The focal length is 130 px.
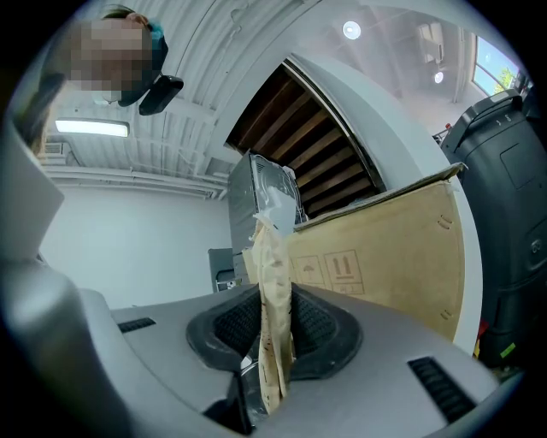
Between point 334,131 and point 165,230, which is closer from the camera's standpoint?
point 334,131

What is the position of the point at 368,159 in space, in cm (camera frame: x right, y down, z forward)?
(143.0, -92.2, 162.3)

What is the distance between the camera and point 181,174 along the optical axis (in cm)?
224.0

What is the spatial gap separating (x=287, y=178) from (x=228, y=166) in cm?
157.8

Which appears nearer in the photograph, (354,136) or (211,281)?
(354,136)

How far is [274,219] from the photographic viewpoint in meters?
0.882

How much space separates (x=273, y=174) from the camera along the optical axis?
113.4 centimetres

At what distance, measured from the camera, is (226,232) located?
266.5cm

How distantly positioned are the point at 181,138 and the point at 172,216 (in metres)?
1.409

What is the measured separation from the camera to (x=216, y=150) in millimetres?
1688

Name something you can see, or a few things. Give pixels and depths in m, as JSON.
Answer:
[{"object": "wrapper", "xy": [274, 294], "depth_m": 0.082}]

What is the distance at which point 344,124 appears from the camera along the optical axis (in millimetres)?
1435

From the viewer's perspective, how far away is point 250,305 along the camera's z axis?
7.8 cm

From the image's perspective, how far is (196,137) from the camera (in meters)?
1.595

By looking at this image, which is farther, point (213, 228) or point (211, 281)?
point (213, 228)

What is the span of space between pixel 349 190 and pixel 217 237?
2.568 m

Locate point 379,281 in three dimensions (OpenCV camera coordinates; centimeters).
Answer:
(13.7, 8.1, 13.4)

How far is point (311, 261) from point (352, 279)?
7.2cm
